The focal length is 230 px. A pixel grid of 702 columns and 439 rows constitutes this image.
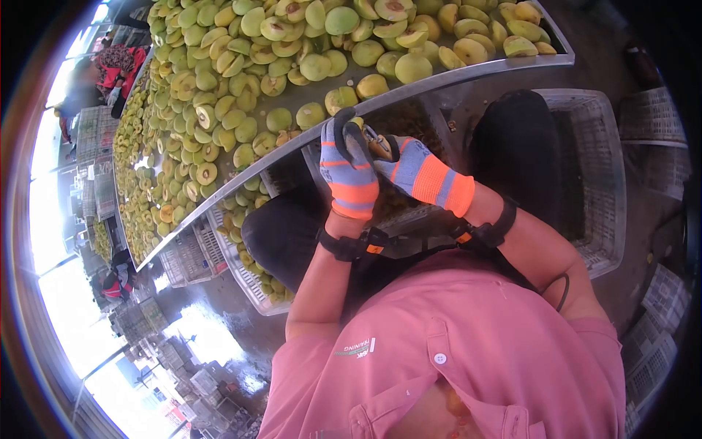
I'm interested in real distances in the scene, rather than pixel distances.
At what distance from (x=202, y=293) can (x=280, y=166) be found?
5.217ft

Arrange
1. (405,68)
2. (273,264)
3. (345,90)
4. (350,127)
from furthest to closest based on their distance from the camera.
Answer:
(273,264)
(345,90)
(405,68)
(350,127)

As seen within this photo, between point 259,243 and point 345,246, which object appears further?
point 259,243

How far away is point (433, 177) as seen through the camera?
24.3 centimetres

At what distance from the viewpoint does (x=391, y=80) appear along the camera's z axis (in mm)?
319

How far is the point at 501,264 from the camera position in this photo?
304mm

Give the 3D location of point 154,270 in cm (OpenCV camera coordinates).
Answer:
(-269.6, 51.2, 206.2)

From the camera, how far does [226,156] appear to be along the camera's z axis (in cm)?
49.9

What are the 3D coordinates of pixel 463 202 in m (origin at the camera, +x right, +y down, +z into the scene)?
(0.122, -0.034, 0.235)

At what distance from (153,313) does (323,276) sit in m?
4.016

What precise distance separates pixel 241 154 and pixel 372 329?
446mm

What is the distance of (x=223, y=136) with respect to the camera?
42.2 cm

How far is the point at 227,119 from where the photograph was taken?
1.314 ft

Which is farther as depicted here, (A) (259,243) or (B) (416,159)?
(A) (259,243)

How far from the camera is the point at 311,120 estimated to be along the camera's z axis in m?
0.368

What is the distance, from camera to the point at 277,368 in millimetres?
264

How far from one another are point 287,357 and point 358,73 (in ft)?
1.580

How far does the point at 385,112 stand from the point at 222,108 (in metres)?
0.493

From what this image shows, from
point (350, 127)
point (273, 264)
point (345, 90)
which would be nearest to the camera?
point (350, 127)

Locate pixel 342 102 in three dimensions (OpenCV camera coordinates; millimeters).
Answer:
(-23, -221, 336)

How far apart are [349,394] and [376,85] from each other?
42.1 centimetres

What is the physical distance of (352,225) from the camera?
0.316 meters

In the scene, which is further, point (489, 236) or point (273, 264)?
point (273, 264)
